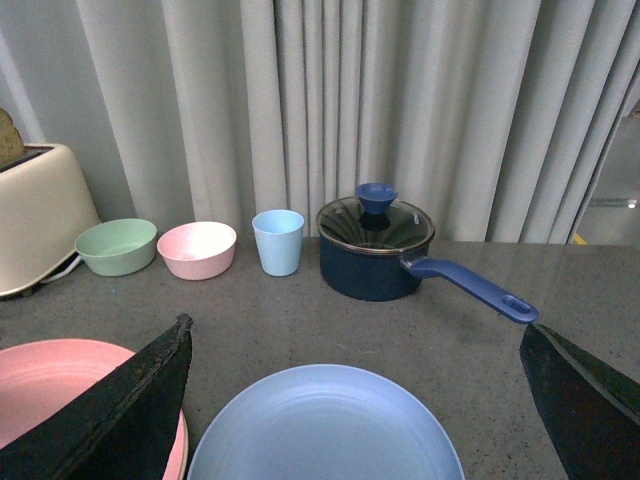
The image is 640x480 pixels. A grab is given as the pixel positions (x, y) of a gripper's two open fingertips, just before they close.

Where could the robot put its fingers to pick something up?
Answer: [[254, 251], [308, 245]]

